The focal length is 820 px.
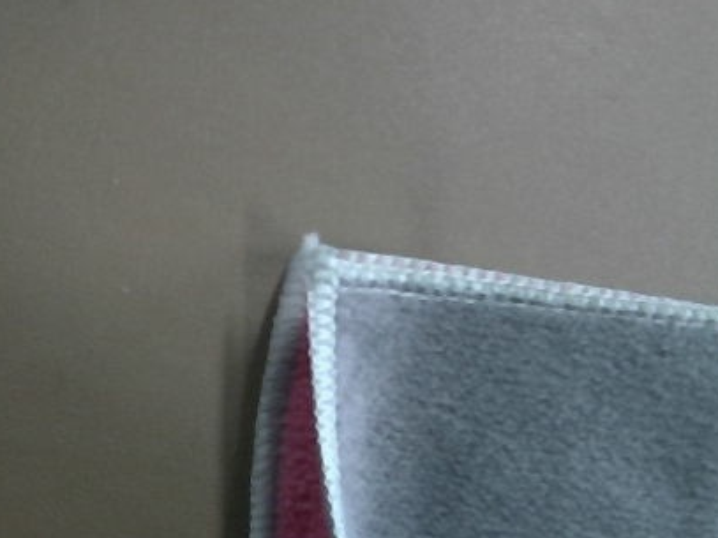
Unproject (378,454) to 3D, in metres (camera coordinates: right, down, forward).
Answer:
(0.004, 0.040, 0.176)

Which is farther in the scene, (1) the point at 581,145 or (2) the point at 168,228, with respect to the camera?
(1) the point at 581,145

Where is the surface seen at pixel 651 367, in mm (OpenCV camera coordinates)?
(68, 23, 193)

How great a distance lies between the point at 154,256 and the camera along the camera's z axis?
175mm

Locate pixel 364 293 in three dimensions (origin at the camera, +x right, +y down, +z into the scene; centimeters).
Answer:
(0.1, 0.5, 18.2)

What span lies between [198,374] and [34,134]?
0.204ft

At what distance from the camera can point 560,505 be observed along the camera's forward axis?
18.2 cm

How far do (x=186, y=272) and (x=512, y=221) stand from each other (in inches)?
2.98

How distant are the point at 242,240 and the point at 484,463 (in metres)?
0.072

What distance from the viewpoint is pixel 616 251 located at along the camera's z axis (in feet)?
0.645

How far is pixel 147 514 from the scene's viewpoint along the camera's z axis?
16.5 centimetres

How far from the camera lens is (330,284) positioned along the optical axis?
180mm

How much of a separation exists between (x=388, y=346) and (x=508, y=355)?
0.091ft

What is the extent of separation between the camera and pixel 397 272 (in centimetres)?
18.4

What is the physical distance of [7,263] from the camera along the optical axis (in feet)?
0.552

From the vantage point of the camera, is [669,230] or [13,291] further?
[669,230]

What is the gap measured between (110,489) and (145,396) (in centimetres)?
2.0

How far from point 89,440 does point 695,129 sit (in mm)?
160

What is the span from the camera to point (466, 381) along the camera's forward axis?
0.183 meters

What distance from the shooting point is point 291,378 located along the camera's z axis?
176 millimetres

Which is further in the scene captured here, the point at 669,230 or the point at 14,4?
the point at 669,230
